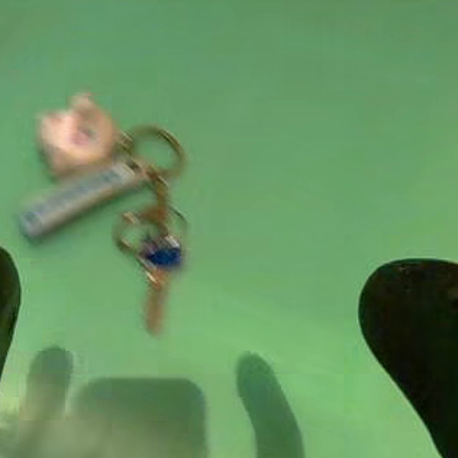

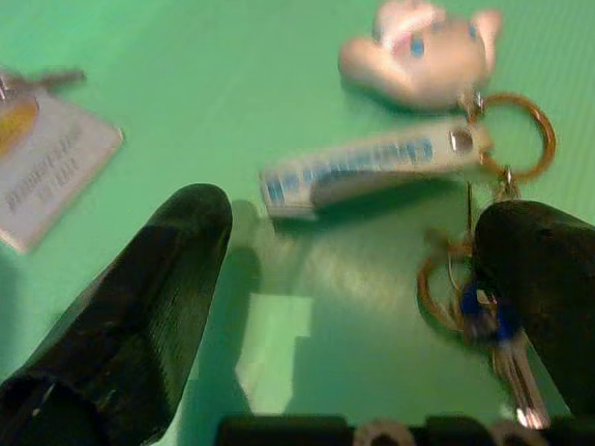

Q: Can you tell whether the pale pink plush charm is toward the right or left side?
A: Right
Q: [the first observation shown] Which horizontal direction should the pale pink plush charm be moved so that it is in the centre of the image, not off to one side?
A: Right
